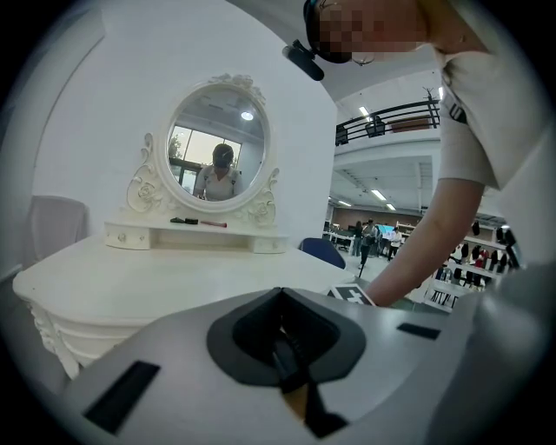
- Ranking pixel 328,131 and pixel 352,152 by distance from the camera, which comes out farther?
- Pixel 352,152.
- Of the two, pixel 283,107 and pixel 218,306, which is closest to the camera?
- Pixel 218,306.
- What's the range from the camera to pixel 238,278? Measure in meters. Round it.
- 0.34 metres.
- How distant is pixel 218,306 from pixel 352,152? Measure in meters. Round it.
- 3.47 metres.
